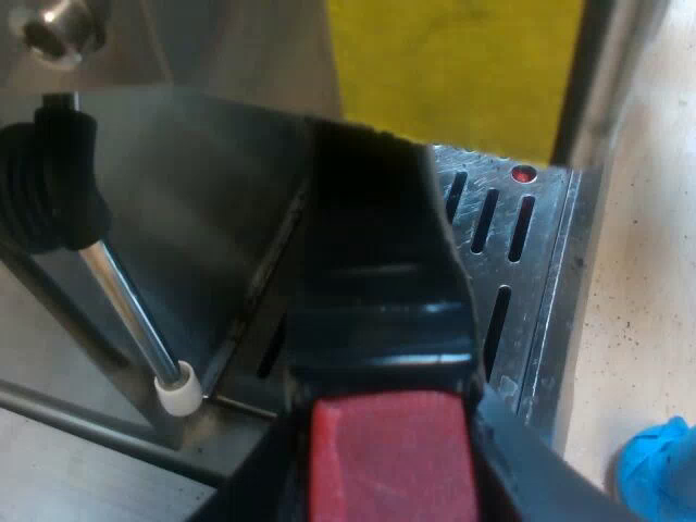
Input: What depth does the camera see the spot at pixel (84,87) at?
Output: 9.2 centimeters.
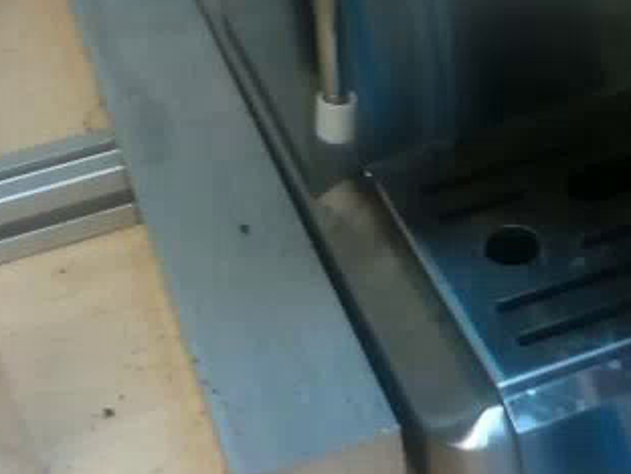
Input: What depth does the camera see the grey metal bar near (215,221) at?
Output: 43.2 centimeters.
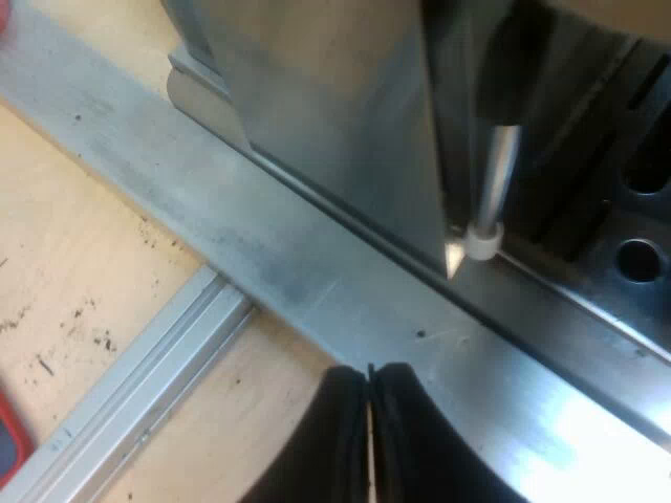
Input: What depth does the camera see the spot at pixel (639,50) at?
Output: 29.6 centimeters.
